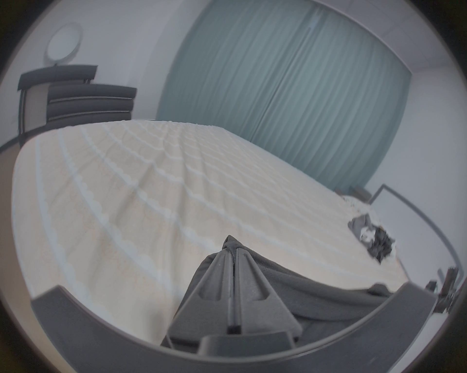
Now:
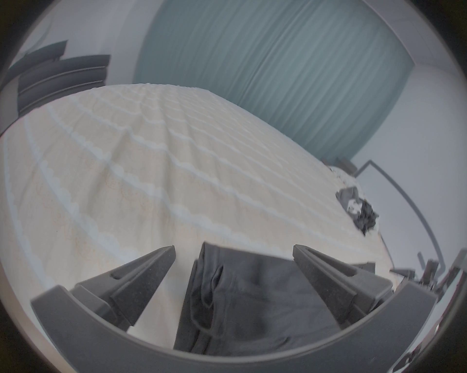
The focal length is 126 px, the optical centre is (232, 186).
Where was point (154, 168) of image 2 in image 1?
[172, 196]
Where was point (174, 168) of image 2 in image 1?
[188, 198]
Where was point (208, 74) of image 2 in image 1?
[224, 113]
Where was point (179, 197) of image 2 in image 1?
[190, 221]
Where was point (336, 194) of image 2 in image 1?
[348, 223]
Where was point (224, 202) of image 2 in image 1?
[227, 229]
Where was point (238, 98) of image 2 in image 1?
[251, 135]
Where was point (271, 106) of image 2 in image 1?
[281, 141]
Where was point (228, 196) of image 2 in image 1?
[232, 224]
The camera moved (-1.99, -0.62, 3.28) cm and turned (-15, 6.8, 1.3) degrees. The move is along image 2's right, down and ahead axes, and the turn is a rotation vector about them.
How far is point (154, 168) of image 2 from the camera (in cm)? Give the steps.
Match in image 1: (172, 196)
Lens distortion: too large to triangulate
Depth by eye ≈ 15.9 cm
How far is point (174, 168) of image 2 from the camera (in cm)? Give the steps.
Match in image 1: (188, 198)
Lens distortion: small
With the camera's turn undone = (188, 198) rotated by (15, -6.8, -1.3) degrees = (170, 166)
Disparity in x = 170 - 174 = -4 px, too small to triangulate
Depth by eye ≈ 17.8 cm
